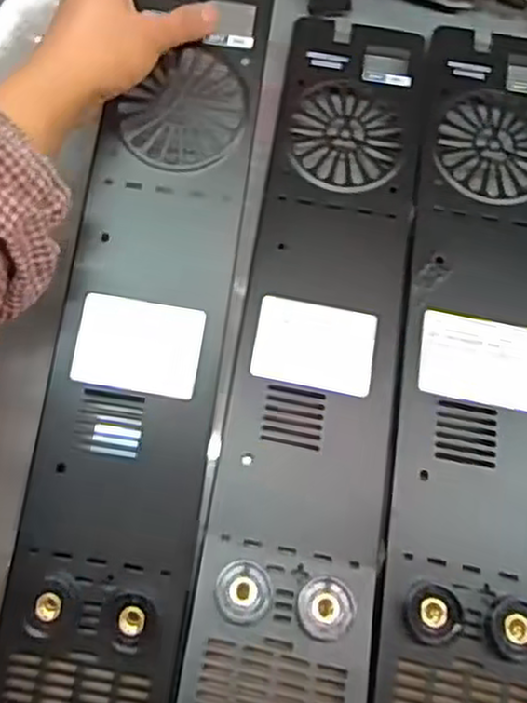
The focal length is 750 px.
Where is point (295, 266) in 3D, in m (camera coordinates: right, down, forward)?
(0.020, -0.056, 0.479)

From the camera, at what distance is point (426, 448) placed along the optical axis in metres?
0.459

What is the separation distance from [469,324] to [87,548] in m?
0.262

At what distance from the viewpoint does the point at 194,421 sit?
43.3cm

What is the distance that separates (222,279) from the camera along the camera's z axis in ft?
1.440

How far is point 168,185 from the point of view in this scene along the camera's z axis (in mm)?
440

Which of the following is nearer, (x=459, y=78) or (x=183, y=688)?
(x=183, y=688)

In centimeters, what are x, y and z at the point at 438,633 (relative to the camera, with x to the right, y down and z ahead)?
(9.0, 14.4, 43.7)

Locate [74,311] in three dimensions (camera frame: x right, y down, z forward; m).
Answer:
(-0.111, -0.024, 0.432)

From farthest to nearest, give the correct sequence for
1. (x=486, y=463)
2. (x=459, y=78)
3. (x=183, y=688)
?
(x=459, y=78)
(x=486, y=463)
(x=183, y=688)

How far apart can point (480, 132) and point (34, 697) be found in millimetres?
431

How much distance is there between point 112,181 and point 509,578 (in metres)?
0.316

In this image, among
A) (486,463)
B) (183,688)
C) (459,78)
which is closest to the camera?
(183,688)

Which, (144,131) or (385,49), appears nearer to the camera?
(144,131)

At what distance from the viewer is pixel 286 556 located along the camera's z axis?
0.441 metres

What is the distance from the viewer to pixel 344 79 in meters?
0.508

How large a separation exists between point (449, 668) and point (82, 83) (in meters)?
0.363

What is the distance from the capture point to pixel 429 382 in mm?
467

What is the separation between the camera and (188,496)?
0.435m

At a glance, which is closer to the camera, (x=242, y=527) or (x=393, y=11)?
(x=242, y=527)

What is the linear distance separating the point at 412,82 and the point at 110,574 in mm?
372

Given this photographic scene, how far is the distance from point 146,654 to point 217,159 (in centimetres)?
27.5

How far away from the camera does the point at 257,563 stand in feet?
1.435
